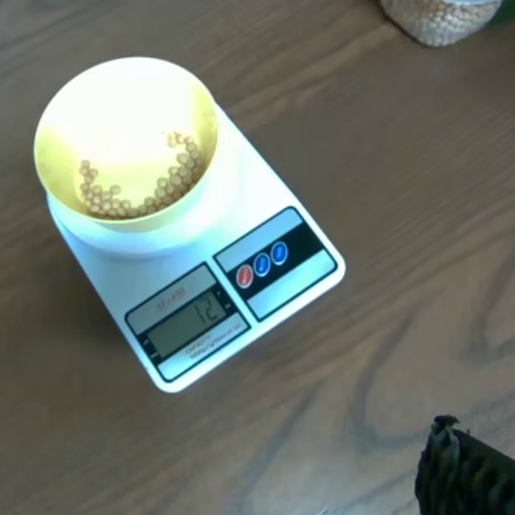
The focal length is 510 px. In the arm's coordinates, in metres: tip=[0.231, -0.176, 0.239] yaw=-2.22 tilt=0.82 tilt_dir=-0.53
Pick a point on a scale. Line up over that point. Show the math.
Scale: at (200, 281)
Going straight down, the gripper lands at: (231, 465)
Error right in the image: about -0.017 m
Error up in the image: about 0.117 m
Image right, in the arm's axes = (cos(yaw), sin(yaw)) = (cos(-2.22), sin(-2.22)) = (-0.605, -0.797)
Image up, in the arm's axes = (-sin(yaw), cos(yaw)) = (0.797, -0.605)
Move = error right * image right + error up * image up = -0.017 * (-0.605, -0.797) + 0.117 * (0.797, -0.605) = (0.104, -0.057) m
Goal = tip + move = (0.231, -0.176) + (0.104, -0.057) = (0.335, -0.233) m
Length of the move = sqrt(0.104^2 + (-0.057)^2) = 0.119 m
Lined up to begin with (within 0.02 m)? 0.119 >= 0.02, so no
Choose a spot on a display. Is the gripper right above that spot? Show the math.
Display: at (200, 315)
Going straight down, the gripper lands at: (231, 465)
Error right in the image: about -0.018 m
Error up in the image: about 0.095 m
Image right, in the arm's axes = (cos(yaw), sin(yaw)) = (cos(-2.22), sin(-2.22)) = (-0.605, -0.797)
Image up, in the arm's axes = (-sin(yaw), cos(yaw)) = (0.797, -0.605)
Move = error right * image right + error up * image up = -0.018 * (-0.605, -0.797) + 0.095 * (0.797, -0.605) = (0.087, -0.043) m
Goal = tip + move = (0.231, -0.176) + (0.087, -0.043) = (0.318, -0.219) m
Length of the move = sqrt(0.087^2 + (-0.043)^2) = 0.097 m
Lined up (within 0.02 m)? 0.097 >= 0.02, so no
